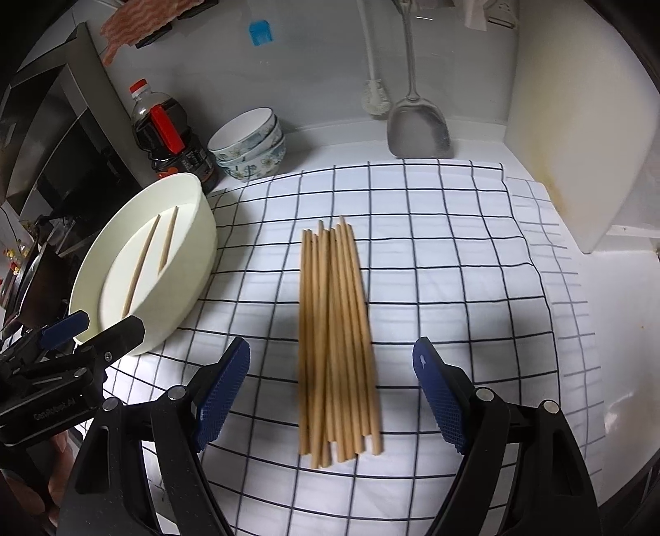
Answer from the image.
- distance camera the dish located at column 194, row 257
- 24.3 cm.
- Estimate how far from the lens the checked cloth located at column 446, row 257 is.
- 24.6 cm.
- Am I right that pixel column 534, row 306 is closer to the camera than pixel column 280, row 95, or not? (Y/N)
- Y.
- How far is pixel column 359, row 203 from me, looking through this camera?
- 30.6 cm.
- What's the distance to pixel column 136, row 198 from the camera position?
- 33.2 cm.
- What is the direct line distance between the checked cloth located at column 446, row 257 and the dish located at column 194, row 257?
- 26.6 cm.
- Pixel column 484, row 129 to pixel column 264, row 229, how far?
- 42.2 cm.
